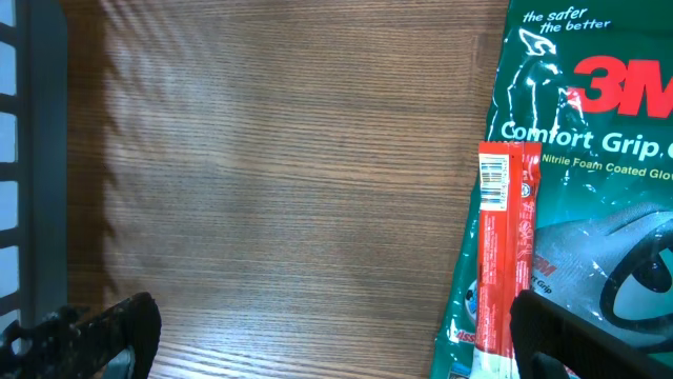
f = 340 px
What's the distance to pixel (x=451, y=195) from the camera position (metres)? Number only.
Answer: 0.214
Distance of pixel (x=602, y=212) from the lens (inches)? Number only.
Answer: 7.1
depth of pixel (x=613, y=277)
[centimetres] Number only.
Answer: 18.0
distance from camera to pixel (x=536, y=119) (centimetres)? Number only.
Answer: 19.1
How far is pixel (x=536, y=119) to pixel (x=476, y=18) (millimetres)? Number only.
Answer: 73
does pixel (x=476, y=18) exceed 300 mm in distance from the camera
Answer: nope
